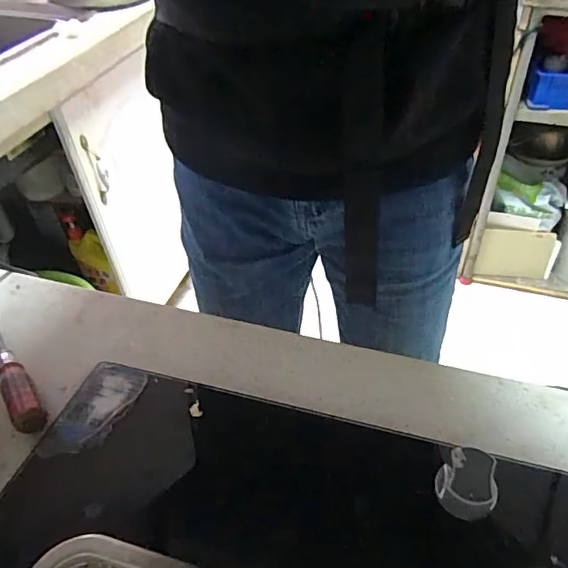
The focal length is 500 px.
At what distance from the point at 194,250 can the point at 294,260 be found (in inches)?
4.50

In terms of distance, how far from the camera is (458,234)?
1.779 ft

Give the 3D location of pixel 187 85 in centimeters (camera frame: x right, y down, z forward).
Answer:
(-8.2, -17.0, 46.6)

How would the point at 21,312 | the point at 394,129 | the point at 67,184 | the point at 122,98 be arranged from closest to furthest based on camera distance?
the point at 394,129
the point at 21,312
the point at 122,98
the point at 67,184

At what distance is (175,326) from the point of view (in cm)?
42.2

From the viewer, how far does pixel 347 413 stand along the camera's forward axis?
0.36m

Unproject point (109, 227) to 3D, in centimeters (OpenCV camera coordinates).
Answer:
(-36.4, -11.4, 111.3)

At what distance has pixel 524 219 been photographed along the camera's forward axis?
1.45 m

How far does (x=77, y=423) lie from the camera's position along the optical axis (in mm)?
357

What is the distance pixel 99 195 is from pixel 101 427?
79.4 centimetres

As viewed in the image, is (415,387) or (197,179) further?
(197,179)

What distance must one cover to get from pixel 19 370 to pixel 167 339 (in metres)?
0.11

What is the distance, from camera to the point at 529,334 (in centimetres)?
186.3

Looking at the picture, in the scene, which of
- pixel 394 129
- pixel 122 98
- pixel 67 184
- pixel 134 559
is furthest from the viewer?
pixel 67 184

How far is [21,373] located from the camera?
38.1 cm

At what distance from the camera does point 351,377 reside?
38.0cm

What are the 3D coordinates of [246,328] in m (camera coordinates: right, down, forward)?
(-0.030, 0.038, 0.421)

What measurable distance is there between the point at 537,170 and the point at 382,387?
1364 mm

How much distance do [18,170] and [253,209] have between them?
0.72 m

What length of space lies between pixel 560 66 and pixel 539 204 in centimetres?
35.9

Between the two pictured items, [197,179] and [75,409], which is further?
[197,179]

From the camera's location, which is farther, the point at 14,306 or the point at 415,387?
the point at 14,306

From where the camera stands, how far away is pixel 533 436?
330 millimetres
